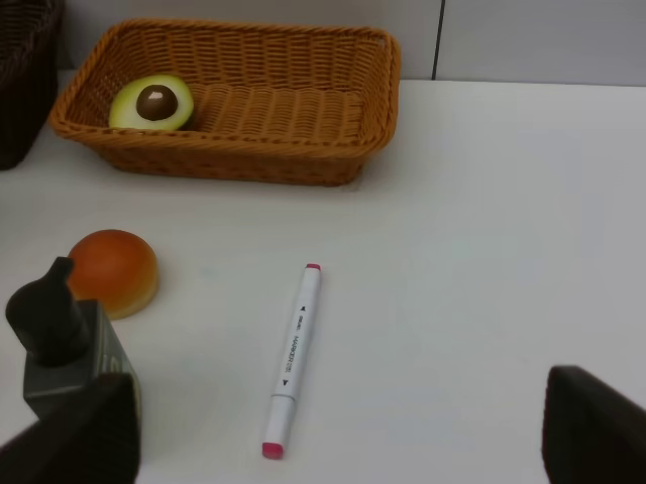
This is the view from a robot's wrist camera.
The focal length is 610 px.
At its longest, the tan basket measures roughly 11.8 inches.
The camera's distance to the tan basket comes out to 19.5 inches.
